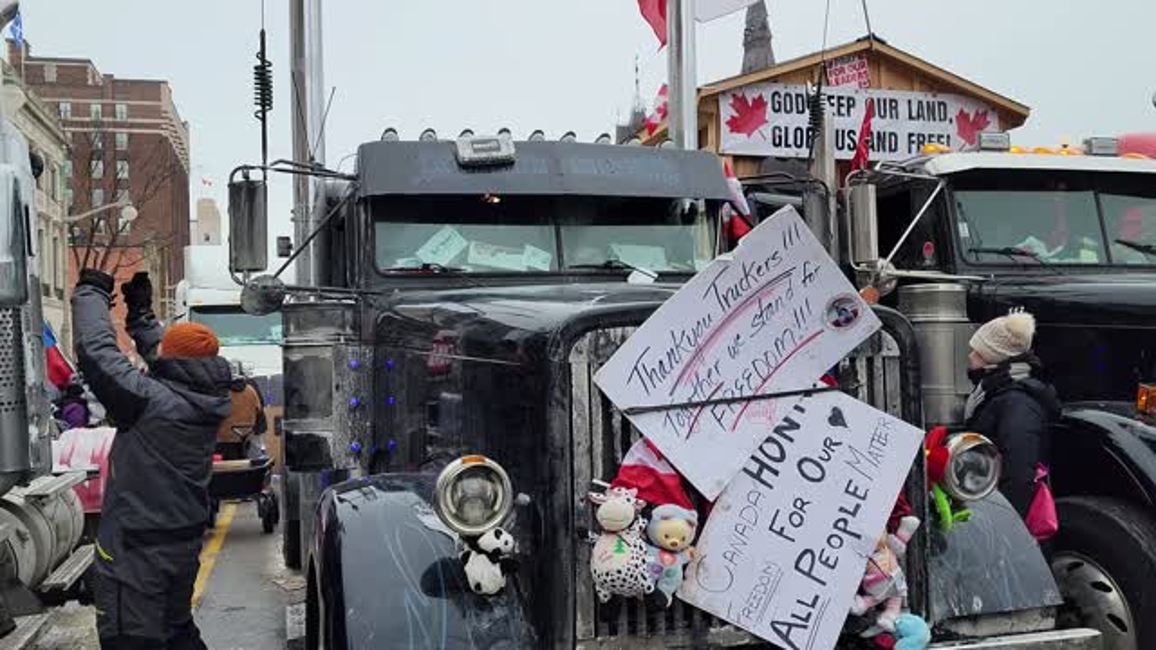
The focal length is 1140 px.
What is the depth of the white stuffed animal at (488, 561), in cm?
325.8
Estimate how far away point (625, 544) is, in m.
3.178
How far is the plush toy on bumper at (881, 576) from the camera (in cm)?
348.6
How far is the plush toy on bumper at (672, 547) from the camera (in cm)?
323.0
